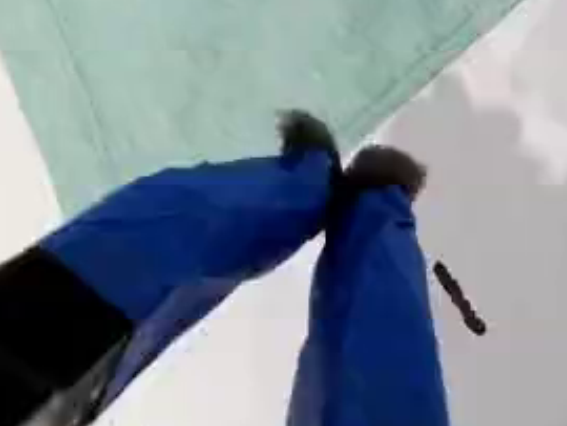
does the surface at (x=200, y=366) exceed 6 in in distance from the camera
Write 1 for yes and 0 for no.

1

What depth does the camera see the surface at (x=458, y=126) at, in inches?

approximately 7.1 in

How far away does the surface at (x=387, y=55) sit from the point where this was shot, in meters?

approximately 0.187 m

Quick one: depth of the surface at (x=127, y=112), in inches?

approximately 9.1 in

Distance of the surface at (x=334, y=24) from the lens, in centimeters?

approximately 19.3 cm

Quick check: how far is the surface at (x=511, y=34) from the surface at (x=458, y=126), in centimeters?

approximately 1.8 cm

